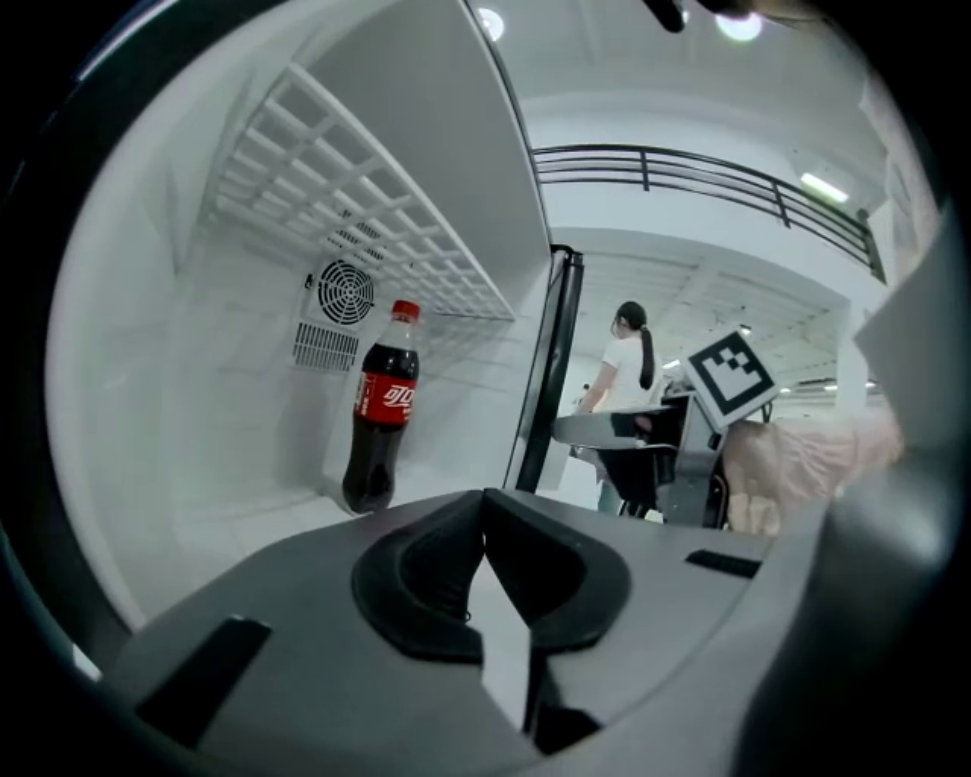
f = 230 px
**Question:** From this vantage point, how far off is the red label @ (386, 398), in centimeters? No need to be exact. Use a full sentence.
**Answer:** The camera depth at the red label @ (386, 398) is 22 cm.

**Question:** In this picture, how far from the camera is the red cap @ (402, 308), in centimeters? No need to be exact. Use a full sentence.
**Answer:** The red cap @ (402, 308) has a depth from the camera of 23 cm.

**Question:** How much is the width of the red label @ (386, 398), in centimeters? No need to be exact. Use a full sentence.
**Answer:** The physical width of the red label @ (386, 398) comes out to 6 cm.

**Question:** How much distance lies between the red label @ (386, 398) and the red cap @ (402, 308), point to point, in centimeters? No need to be exact. Use a full sentence.
**Answer:** A straight line from the red label @ (386, 398) to the red cap @ (402, 308) would be 10 cm long.

